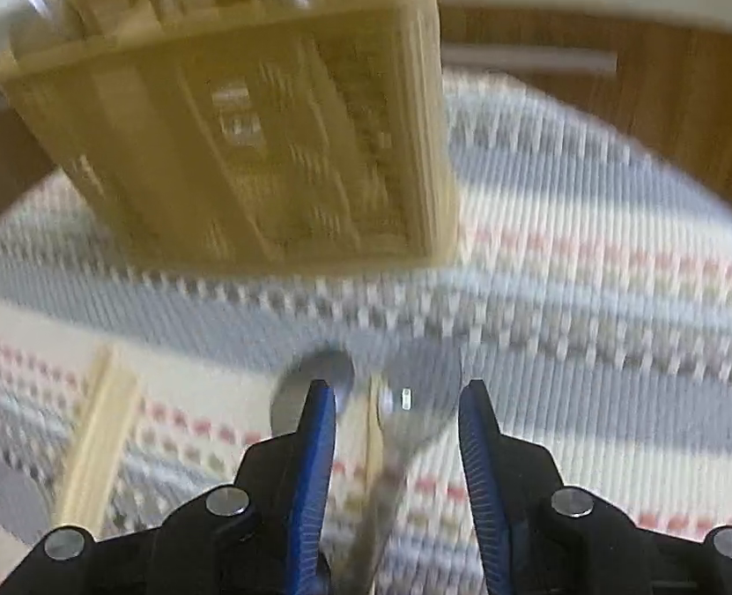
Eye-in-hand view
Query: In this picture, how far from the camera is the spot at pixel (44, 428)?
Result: 252 mm
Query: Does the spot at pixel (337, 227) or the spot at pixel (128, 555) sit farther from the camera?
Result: the spot at pixel (337, 227)
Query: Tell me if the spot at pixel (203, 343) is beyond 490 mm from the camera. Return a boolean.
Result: false
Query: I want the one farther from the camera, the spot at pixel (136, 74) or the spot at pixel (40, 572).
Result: the spot at pixel (136, 74)
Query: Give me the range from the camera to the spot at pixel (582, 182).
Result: 270 mm
